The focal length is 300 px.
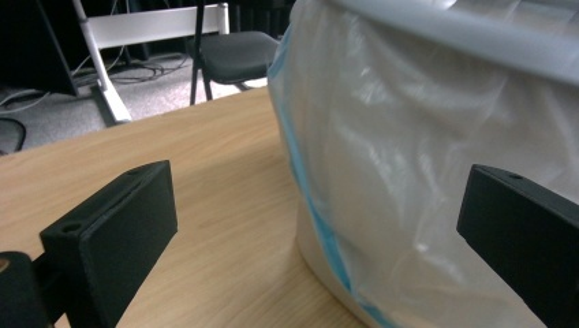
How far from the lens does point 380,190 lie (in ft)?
0.516

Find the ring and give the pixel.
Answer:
[478,41]

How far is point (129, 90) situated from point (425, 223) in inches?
79.32

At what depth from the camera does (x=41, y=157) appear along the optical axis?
400mm

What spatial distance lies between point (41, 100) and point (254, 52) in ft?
4.466

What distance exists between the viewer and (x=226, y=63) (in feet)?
3.495

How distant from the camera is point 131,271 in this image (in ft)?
0.221

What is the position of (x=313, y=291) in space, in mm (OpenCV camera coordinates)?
(23, 122, 284)

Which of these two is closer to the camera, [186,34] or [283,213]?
[283,213]

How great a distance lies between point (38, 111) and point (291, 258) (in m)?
1.895

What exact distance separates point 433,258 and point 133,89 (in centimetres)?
202.3

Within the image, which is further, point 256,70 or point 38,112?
point 38,112

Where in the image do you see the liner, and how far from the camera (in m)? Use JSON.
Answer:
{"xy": [410, 170], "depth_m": 0.146}

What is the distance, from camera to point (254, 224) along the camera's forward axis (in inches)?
13.30

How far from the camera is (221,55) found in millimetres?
1119

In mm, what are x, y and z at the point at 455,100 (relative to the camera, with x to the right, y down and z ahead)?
(67, -26, 120)

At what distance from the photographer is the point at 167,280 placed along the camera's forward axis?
0.282 m

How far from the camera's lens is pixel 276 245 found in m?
0.320
